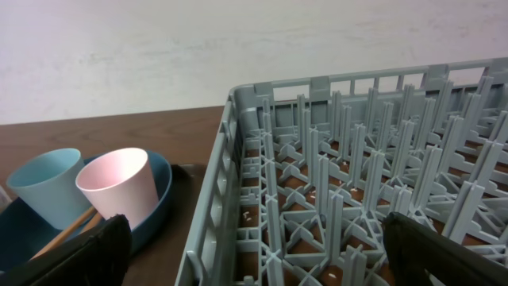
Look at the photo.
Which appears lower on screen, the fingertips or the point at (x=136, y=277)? The point at (x=136, y=277).
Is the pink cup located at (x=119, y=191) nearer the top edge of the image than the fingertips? Yes.
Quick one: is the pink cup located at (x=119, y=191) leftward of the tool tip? Yes.
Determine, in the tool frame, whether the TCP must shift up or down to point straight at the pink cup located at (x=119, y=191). down
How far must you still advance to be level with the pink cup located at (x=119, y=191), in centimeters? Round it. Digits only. 14
